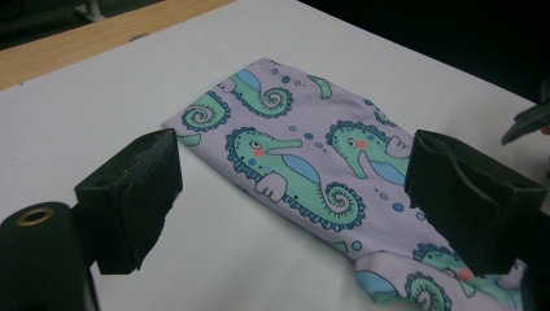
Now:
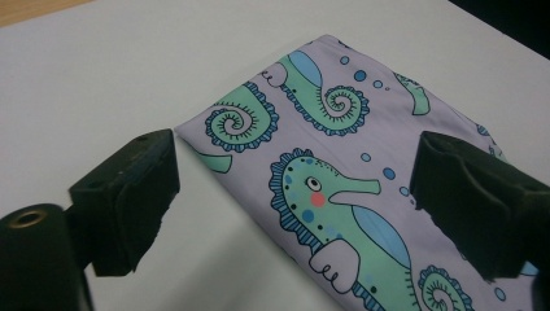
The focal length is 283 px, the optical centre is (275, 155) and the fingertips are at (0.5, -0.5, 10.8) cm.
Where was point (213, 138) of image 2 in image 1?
[187, 125]
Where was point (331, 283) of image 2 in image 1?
[269, 197]
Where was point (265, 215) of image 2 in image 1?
[223, 165]
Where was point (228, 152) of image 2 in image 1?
[198, 132]
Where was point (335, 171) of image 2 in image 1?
[270, 137]
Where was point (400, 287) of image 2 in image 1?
[313, 194]
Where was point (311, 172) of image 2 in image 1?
[253, 139]
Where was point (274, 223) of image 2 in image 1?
[230, 169]
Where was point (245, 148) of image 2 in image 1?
[209, 129]
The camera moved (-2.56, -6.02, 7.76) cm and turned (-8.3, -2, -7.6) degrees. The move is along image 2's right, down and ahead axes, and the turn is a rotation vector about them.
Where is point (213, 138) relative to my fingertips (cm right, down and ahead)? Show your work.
Same point in image 1: (187, 125)
Lens distortion: small
With the camera's turn undone = (187, 125) rotated by (8.3, 2, 7.6) degrees = (203, 72)
Parallax in y = 72 − 138 = -66 px
Pixels from centre = 72 − 155 = -83 px
Depth = (focal length × move down − pixels from centre × move ahead) / parallax = (283 × (-6.02) − (-83) × 7.76) / (-66) = (-1703.66 − (-644.08)) / (-66) = -1059.58 / (-66) = 16.1 cm
Right of the camera = (x − centre x) × depth / focal length = (213 − 275) × 16.1 / 283 = -3.5 cm
Down from the camera = (y − centre y) × depth / focal length = (138 − 155) × 16.1 / 283 = -1.0 cm
Offset = (right, down, depth) − fingertips = (-3.5, -1.0, 16.1) − (0.5, -0.5, 10.8) = (-4.0, -0.5, 5.3) cm
Would the fingertips close on that exact spot? no
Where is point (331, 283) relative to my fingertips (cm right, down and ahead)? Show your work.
Same point in image 1: (269, 197)
Lens distortion: small
With the camera's turn undone = (269, 197) rotated by (8.3, 2, 7.6) degrees = (276, 155)
Parallax in y = 155 − 283 = -128 px
Pixels from centre = 155 − 155 = 0 px
Depth = (focal length × move down − pixels from centre × move ahead) / parallax = (283 × (-6.02) − 0 × 7.76) / (-128) = (-1703.66 − 0) / (-128) = -1703.66 / (-128) = 13.3 cm
Right of the camera = (x − centre x) × depth / focal length = (331 − 275) × 13.3 / 283 = 2.6 cm
Down from the camera = (y − centre y) × depth / focal length = (283 − 155) × 13.3 / 283 = 6.0 cm
Offset = (right, down, depth) − fingertips = (2.6, 6.0, 13.3) − (0.5, -0.5, 10.8) = (2.1, 6.5, 2.5) cm
Would the fingertips close on that exact spot? no
